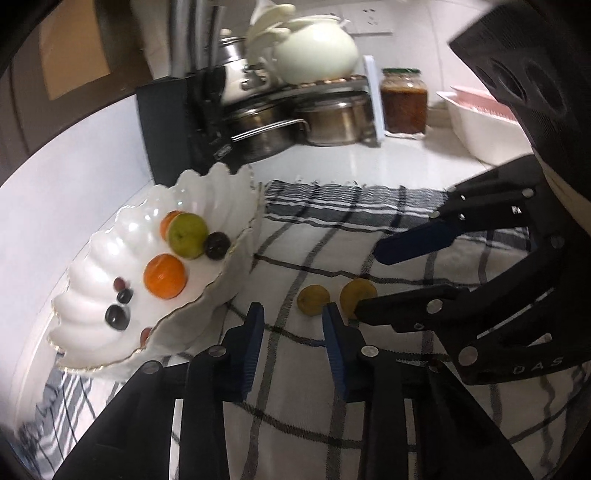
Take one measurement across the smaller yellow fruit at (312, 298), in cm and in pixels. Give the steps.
True size ≈ 2.3 cm
Endpoints: (303, 312), (322, 286)
Apparent size = √((322 - 303)² + (312 - 286)²) = 32 px
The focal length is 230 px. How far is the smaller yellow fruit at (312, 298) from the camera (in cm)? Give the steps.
Distance from the camera = focal length × true size / apparent size = 230 × 2.3 / 32 = 16.5 cm
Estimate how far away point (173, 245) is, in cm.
21.0
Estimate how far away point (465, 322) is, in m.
0.061
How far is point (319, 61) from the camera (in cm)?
26.8
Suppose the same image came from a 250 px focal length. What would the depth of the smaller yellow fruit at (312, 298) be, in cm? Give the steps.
Distance from the camera = focal length × true size / apparent size = 250 × 2.3 / 32 = 18.0 cm
